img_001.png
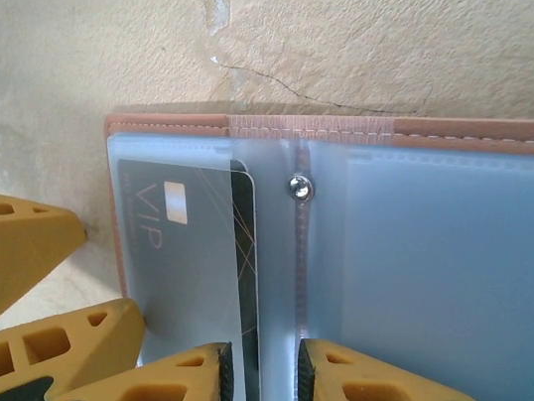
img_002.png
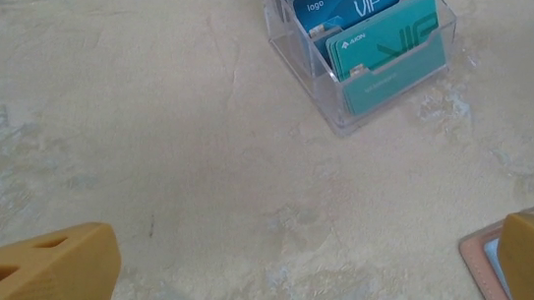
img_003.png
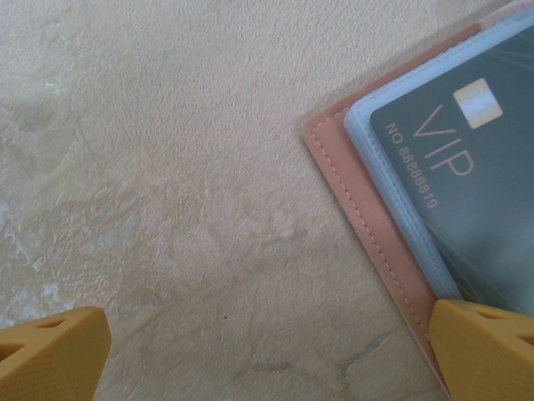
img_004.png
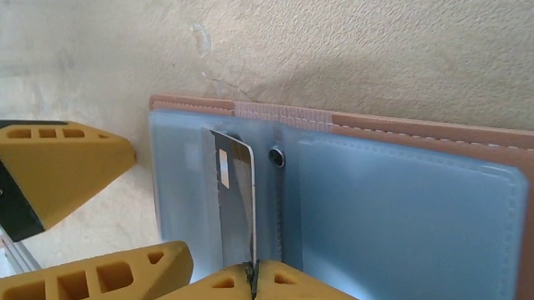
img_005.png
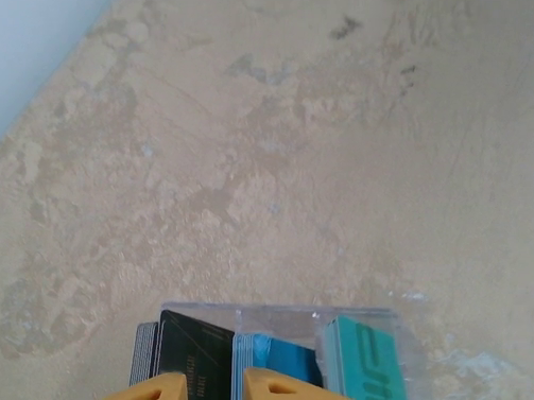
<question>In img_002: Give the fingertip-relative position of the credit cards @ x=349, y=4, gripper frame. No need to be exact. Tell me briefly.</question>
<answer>Head 1 inch to the right, 1 inch up and 7 inches forward.</answer>
